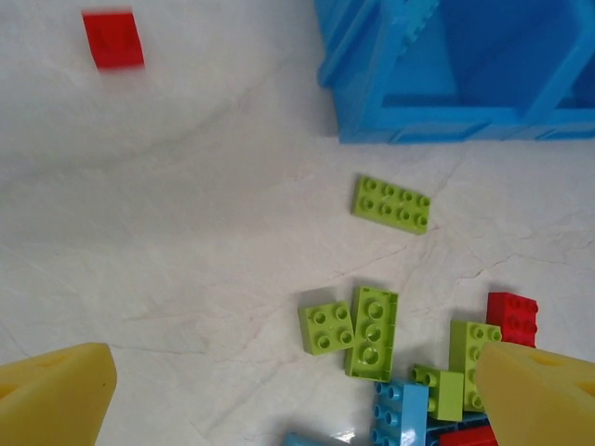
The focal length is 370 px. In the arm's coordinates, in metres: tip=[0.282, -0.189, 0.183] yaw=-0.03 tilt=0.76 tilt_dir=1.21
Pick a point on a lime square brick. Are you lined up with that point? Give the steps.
Lime square brick: at (325, 327)
Spot straight below the gripper: (221, 334)
Error right in the image ≈ 0.067 m
Error up in the image ≈ 0.005 m
Image right, in the arm's axes = (cos(yaw), sin(yaw)) = (cos(-0.03), sin(-0.03)) = (1.000, -0.030)
Image up, in the arm's axes = (-sin(yaw), cos(yaw)) = (0.030, 1.000)
Move = error right × image right + error up × image up = 0.067 × (1.000, -0.030) + 0.005 × (0.030, 1.000) = (0.067, 0.003) m
Goal = tip + move = (0.282, -0.189) + (0.067, 0.003) = (0.349, -0.186) m
Distance to move = √(0.067² + 0.003²) = 0.067 m
Lined up (within 0.02 m)? 0.067 ≥ 0.02, so no
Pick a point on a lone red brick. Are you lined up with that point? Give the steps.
Lone red brick: at (112, 39)
Spot straight below the gripper: (221, 334)
Error right in the image ≈ -0.084 m
Error up in the image ≈ 0.191 m
Image right, in the arm's axes = (cos(yaw), sin(yaw)) = (cos(-0.03), sin(-0.03)) = (1.000, -0.030)
Image up, in the arm's axes = (-sin(yaw), cos(yaw)) = (0.030, 1.000)
Move = error right × image right + error up × image up = -0.084 × (1.000, -0.030) + 0.191 × (0.030, 1.000) = (-0.078, 0.194) m
Goal = tip + move = (0.282, -0.189) + (-0.078, 0.194) = (0.204, 0.005) m
Distance to move = √((-0.078)² + 0.194²) = 0.209 m
Lined up (within 0.02 m)? 0.209 ≥ 0.02, so no
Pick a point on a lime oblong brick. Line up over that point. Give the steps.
Lime oblong brick: at (372, 333)
Spot straight below the gripper: (221, 334)
Error right in the image ≈ 0.109 m
Error up in the image ≈ 0.000 m
Image right, in the arm's axes = (cos(yaw), sin(yaw)) = (cos(-0.03), sin(-0.03)) = (1.000, -0.030)
Image up, in the arm's axes = (-sin(yaw), cos(yaw)) = (0.030, 1.000)
Move = error right × image right + error up × image up = 0.109 × (1.000, -0.030) + 0.000 × (0.030, 1.000) = (0.109, -0.003) m
Goal = tip + move = (0.282, -0.189) + (0.109, -0.003) = (0.391, -0.192) m
Distance to move = √(0.109² + (-0.003)²) = 0.109 m
Lined up to begin with (within 0.02 m)? 0.109 ≥ 0.02, so no
